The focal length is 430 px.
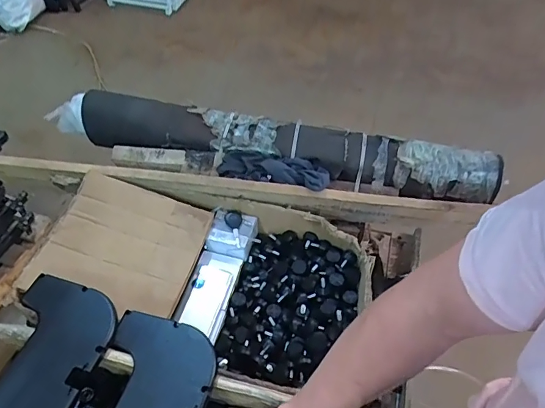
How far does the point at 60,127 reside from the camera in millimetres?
1026

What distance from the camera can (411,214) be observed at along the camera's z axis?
84.3 cm

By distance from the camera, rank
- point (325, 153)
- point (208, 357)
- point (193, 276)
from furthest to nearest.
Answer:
point (325, 153)
point (193, 276)
point (208, 357)

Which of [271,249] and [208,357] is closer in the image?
[208,357]

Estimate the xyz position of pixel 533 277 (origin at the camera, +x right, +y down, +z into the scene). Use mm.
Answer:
(190, 54, 313)

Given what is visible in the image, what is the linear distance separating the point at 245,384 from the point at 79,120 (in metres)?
0.752

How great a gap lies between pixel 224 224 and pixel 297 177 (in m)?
0.172

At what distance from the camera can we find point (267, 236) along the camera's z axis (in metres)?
0.888

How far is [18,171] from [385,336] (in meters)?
0.798

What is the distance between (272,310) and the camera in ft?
2.570

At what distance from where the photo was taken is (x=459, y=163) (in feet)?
2.824

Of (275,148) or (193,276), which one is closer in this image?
(193,276)

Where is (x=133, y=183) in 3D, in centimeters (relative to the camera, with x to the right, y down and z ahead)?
(-28.0, -4.1, 86.6)

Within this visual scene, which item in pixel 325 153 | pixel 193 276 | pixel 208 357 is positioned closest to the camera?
pixel 208 357

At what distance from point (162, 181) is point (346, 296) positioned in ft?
1.387

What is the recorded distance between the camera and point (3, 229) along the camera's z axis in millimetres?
1622

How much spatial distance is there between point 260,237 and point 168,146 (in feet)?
0.999

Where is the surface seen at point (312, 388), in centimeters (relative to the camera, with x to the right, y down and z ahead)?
(4.6, 21.2, 49.2)

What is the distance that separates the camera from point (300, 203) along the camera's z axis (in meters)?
0.858

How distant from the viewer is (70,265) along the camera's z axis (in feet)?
2.491

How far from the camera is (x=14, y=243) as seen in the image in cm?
164.3

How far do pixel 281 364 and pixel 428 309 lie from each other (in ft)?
1.186

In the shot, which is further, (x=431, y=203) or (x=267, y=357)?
(x=431, y=203)
